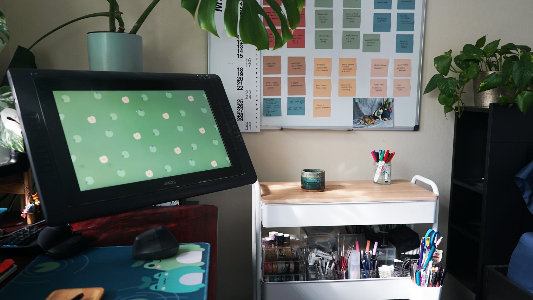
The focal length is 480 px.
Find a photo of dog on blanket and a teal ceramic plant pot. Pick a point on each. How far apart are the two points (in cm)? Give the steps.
Photo of dog on blanket: at (373, 112), depth ≈ 213.8 cm
Teal ceramic plant pot: at (114, 52), depth ≈ 159.6 cm
Gap in the image plane ≈ 99.6 cm
Depth gap = 213.8 − 159.6 = 54.2 cm
Straight-line distance = √(gap in the image plane² + depth gap²) = √(99.6² + 54.2²) = 113.4 cm
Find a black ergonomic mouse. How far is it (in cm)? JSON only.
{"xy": [155, 244], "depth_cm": 113.9}
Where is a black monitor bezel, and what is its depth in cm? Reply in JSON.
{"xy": [124, 191], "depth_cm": 109.5}
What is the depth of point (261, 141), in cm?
212.3
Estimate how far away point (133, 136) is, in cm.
114.3
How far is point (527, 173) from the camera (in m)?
1.834
